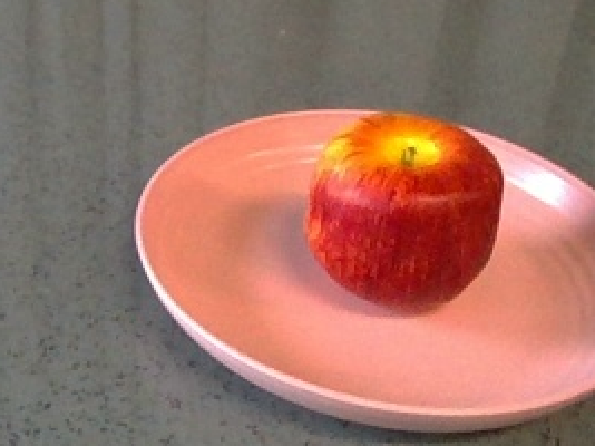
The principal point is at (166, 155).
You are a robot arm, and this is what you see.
Question: How is the apple positioned relative to the camera? Give its x, y, z in centimetres, where the axes are x forward, y right, z up.
Answer: (30.4, 8.2, -1.1)

